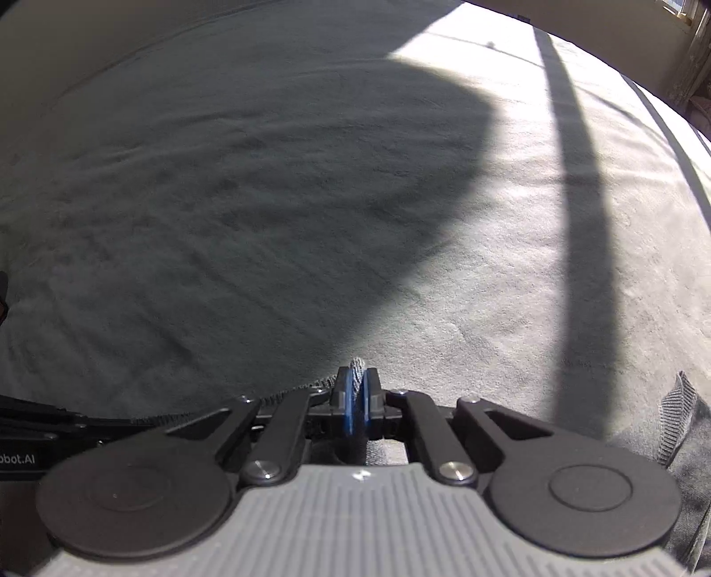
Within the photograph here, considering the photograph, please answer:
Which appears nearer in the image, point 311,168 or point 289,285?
point 289,285

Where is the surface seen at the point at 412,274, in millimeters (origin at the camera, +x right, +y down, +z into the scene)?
(35, -13, 217)

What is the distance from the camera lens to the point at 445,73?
1.278 feet

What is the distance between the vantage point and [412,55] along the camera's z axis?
1.382ft

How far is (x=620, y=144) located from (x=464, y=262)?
1.359 ft

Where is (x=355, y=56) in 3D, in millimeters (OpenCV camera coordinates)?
(-6, -365, 407)

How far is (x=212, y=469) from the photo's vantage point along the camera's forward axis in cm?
5.3

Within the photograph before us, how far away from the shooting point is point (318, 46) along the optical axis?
430 mm

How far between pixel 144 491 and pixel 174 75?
1.958 ft

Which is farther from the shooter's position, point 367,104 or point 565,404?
point 367,104

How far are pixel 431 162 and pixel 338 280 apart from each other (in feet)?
0.489

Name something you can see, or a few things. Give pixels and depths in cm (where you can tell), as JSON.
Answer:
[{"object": "sweater", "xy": [685, 426]}, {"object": "bed cover", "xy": [310, 199], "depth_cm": 24.7}]

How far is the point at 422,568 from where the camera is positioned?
0.034 metres

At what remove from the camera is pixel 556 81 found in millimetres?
446

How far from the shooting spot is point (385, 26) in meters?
0.517

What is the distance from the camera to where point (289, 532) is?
0.040 metres

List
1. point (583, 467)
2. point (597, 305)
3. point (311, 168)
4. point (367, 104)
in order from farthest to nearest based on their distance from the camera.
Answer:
point (367, 104)
point (311, 168)
point (597, 305)
point (583, 467)
